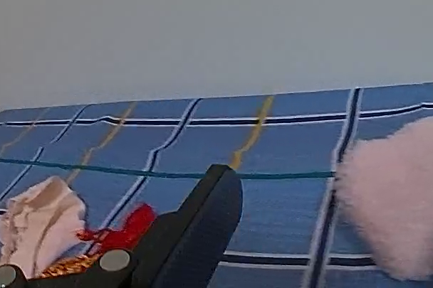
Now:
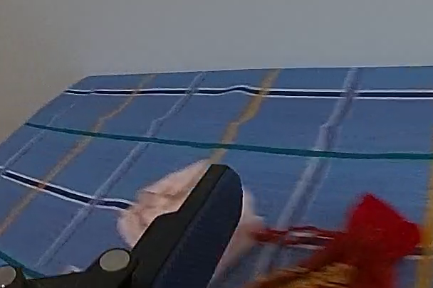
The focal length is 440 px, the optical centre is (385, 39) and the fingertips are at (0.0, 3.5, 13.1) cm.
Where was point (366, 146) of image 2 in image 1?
[180, 167]
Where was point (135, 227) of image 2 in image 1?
[6, 229]
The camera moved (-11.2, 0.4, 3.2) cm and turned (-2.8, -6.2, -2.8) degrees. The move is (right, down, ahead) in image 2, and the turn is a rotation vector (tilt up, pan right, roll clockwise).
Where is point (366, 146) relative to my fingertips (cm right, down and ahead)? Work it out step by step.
Match in image 1: (180, 167)
Lens distortion: too large to triangulate
Depth by eye ≈ 27.7 cm
Right of the camera ≈ -1.2 cm
Down from the camera ≈ 6.9 cm
From the fingertips = (right, down, depth) − fingertips = (-1.2, 6.9, 27.7) − (0.0, 3.5, 13.1) = (-1.2, 3.4, 14.6) cm
Would the fingertips close on that exact spot? no
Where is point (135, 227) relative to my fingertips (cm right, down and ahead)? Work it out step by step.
Match in image 1: (6, 229)
Lens distortion: too large to triangulate
Depth by eye ≈ 19.2 cm
Right of the camera ≈ -13.4 cm
Down from the camera ≈ 10.1 cm
From the fingertips = (right, down, depth) − fingertips = (-13.4, 10.1, 19.2) − (0.0, 3.5, 13.1) = (-13.4, 6.6, 6.1) cm
Would the fingertips close on that exact spot? no
